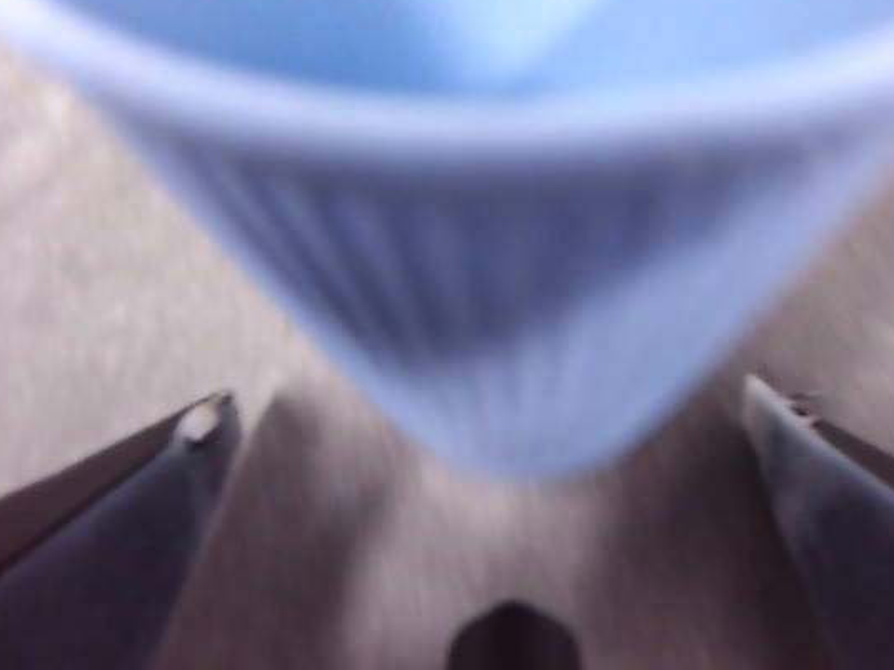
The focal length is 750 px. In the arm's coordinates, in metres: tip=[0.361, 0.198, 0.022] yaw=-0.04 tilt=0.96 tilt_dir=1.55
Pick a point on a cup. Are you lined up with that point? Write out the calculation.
Cup: pixel (489, 239)
Going straight down, the gripper lands at: (508, 448)
Offset right in the image ≈ -0.001 m
Offset up in the image ≈ -0.008 m, ignoring height (the point only appears above the landing spot because of the viewpoint)
Image right, in the arm's axes = (cos(yaw), sin(yaw)) = (cos(-0.04), sin(-0.04)) = (0.999, -0.040)
Image up, in the arm's axes = (-sin(yaw), cos(yaw)) = (0.040, 0.999)
Move = offset right × image right + offset up × image up = -0.001 × (0.999, -0.040) + (-0.008) × (0.040, 0.999) = (-0.001, -0.008) m
Goal = tip + move = (0.361, 0.198) + (-0.001, -0.008) = (0.360, 0.190) m
Length of the move = √((-0.001)² + (-0.008)²) = 0.008 m
Lined up (within 0.02 m)? 0.008 < 0.02, so yes
